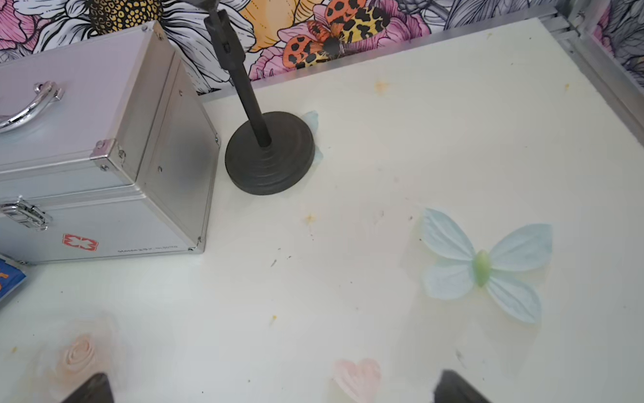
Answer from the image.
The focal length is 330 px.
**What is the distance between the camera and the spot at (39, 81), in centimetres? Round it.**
27

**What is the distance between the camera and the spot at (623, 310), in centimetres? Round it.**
28

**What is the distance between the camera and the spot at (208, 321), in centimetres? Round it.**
31

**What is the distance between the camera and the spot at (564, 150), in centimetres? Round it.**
36

